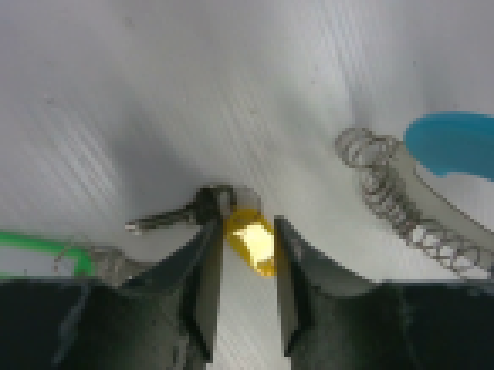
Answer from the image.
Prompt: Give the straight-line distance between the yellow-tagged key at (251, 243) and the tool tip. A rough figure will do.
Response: 13 millimeters

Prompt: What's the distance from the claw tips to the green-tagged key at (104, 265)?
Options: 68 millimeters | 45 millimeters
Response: 68 millimeters

